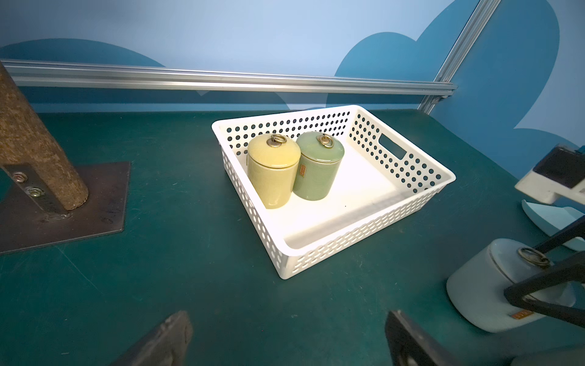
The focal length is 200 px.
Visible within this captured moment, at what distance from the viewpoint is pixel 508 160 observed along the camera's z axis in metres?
0.563

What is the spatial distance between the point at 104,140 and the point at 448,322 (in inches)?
23.99

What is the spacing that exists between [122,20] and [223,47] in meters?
0.176

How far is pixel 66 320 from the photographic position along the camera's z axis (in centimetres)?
20.2

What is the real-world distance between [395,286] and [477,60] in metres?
0.710

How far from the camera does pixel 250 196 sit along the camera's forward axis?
0.772ft

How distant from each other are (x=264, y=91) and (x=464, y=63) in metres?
0.625

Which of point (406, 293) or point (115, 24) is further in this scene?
point (115, 24)

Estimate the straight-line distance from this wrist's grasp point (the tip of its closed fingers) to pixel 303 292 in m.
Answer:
0.174

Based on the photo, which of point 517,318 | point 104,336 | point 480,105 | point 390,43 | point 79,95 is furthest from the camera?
point 480,105

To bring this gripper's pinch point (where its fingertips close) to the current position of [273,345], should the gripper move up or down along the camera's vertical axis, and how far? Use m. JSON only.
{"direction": "down", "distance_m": 0.096}

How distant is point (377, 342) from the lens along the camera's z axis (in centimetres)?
23.5

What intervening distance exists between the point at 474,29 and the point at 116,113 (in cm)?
94.5

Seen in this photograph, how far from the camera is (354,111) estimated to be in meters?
0.459

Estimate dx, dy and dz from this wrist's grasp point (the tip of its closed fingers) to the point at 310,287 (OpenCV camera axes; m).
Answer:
(0.028, 0.057, 0.167)

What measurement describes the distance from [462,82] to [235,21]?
689 millimetres

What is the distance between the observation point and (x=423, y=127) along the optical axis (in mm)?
628

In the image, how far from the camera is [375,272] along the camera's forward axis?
290mm

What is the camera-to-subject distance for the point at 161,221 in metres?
0.287

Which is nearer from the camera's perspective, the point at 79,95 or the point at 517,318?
the point at 517,318

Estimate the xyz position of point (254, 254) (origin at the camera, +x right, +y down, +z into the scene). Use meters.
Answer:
(-0.046, 0.073, 0.278)

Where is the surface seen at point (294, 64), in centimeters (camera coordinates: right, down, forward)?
(1.5, -31.2, 51.4)

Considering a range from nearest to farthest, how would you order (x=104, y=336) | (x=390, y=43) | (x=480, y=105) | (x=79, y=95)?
1. (x=104, y=336)
2. (x=79, y=95)
3. (x=390, y=43)
4. (x=480, y=105)

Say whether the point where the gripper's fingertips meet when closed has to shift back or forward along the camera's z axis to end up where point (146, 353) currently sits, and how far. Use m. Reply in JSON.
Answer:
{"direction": "back", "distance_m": 0.026}

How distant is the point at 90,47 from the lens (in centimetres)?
38.2

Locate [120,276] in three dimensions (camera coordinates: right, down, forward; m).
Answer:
(-0.194, 0.084, 0.236)
